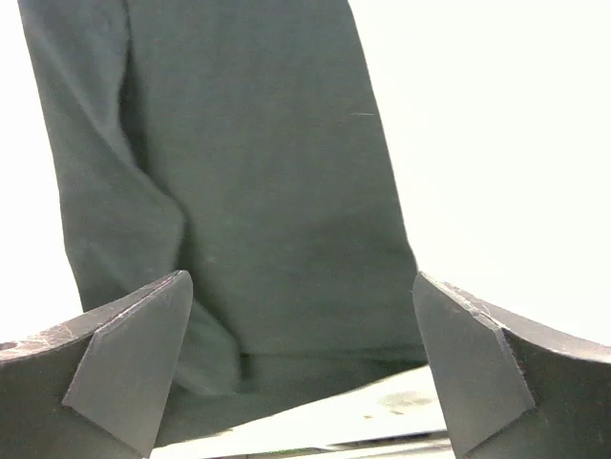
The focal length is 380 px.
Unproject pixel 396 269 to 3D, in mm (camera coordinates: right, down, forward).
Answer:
(57, 25, 228)

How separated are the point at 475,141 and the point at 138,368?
219 mm

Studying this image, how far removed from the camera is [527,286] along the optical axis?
0.691ft

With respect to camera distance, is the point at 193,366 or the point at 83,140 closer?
the point at 193,366

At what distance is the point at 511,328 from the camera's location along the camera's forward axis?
8.4 cm

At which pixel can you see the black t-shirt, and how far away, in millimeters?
(258,172), 260 millimeters

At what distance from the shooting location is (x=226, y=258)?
25.3 cm

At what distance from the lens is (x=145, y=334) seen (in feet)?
0.351

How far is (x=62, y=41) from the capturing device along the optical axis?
0.323m

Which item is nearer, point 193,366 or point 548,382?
point 548,382

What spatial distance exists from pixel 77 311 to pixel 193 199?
0.119 metres

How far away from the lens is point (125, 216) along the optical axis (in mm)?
277

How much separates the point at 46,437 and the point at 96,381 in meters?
0.015

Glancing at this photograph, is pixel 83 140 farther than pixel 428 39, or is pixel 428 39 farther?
pixel 83 140

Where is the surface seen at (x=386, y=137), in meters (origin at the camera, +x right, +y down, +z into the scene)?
(0.054, -0.059, 0.244)

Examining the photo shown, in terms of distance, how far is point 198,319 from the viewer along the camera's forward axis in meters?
0.246

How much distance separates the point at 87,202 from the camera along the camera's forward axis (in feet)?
0.942

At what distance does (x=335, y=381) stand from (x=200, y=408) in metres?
0.092
